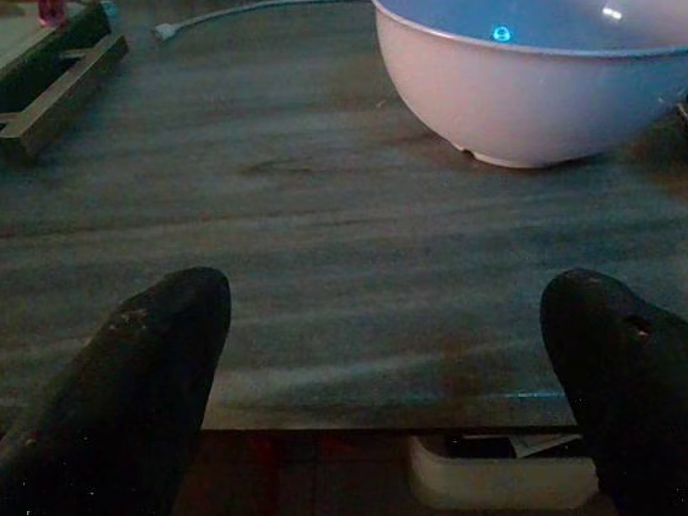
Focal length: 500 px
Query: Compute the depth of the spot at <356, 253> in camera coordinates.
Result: About 17.5 centimeters
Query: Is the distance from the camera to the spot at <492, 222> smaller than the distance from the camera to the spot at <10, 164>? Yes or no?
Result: Yes
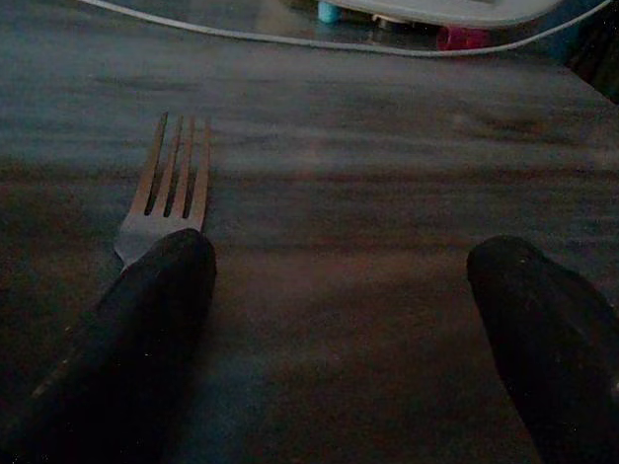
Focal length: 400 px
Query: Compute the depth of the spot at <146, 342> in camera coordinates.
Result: About 6.7 centimeters
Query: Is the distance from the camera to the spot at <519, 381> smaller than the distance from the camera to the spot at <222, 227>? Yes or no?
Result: Yes
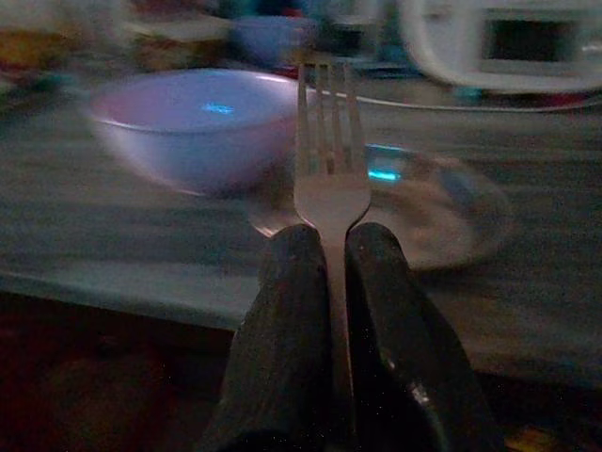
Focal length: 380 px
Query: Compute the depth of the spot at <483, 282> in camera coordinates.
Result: About 20.3 centimeters
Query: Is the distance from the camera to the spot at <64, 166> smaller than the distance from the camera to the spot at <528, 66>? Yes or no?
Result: Yes
